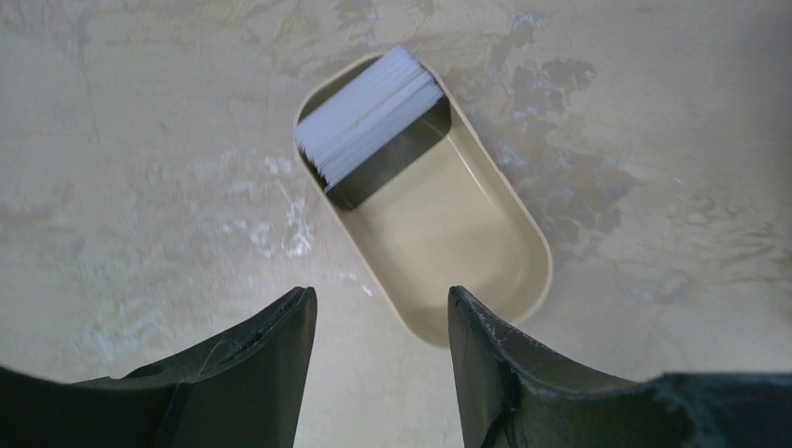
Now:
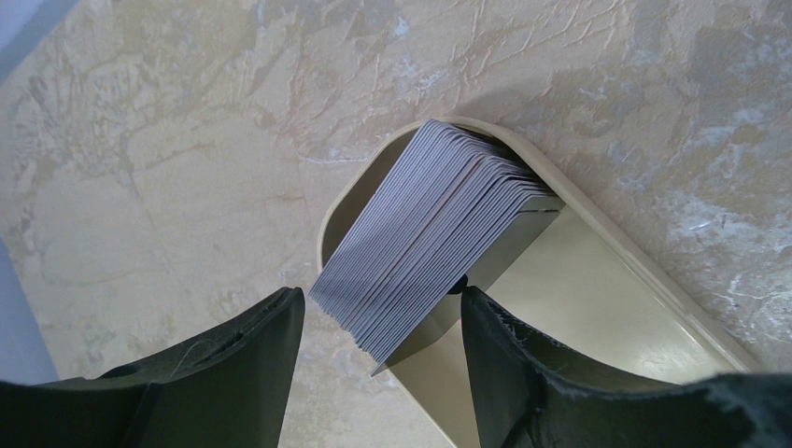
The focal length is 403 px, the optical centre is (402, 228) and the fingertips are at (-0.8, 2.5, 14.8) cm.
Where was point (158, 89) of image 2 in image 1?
out of view
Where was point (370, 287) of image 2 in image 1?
[334, 136]
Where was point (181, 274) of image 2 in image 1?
[107, 145]
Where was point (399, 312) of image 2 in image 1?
[345, 155]
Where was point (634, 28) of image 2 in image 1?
[491, 56]
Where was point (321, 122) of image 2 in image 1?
[298, 53]
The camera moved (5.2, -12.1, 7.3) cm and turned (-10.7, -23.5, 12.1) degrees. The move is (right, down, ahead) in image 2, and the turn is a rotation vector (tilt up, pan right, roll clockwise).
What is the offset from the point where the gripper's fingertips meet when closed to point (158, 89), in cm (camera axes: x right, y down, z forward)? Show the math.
Match in image 1: out of view, so can't triangulate
Depth ≈ 25.0 cm
Right of the camera ≈ -15.3 cm
Down from the camera ≈ -8.7 cm
Offset = (right, down, depth) - fingertips = (-15.3, -8.7, 25.0) - (-0.8, 2.5, 14.8) = (-14.5, -11.2, 10.2) cm
Between the fingers? no
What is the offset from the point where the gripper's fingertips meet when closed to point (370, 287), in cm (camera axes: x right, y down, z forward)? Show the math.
Match in image 1: (334, 136)
Lens distortion: small
Corrected for the turn = (334, 136) rotated by (10.7, 23.5, -12.1) degrees = (474, 51)
Shift in y = 51 - 287 = -236 px
Pixels from centre = 51 - 228 = -177 px
Depth = (focal length × move down - pixels from centre × move ahead) / shift = (403 × (-12.1) - (-177) × 7.3) / (-236) = (-4876.3 - (-1292.1)) / (-236) = -3584.2 / (-236) = 15.2 cm
Right of the camera = (x - centre x) × depth / focal length = (370 - 402) × 15.2 / 403 = -1.2 cm
Down from the camera = (y - centre y) × depth / focal length = (287 - 228) × 15.2 / 403 = 2.2 cm
Offset = (right, down, depth) - fingertips = (-1.2, 2.2, 15.2) - (-0.8, 2.5, 14.8) = (-0.4, -0.3, 0.4) cm
Between the fingers? yes
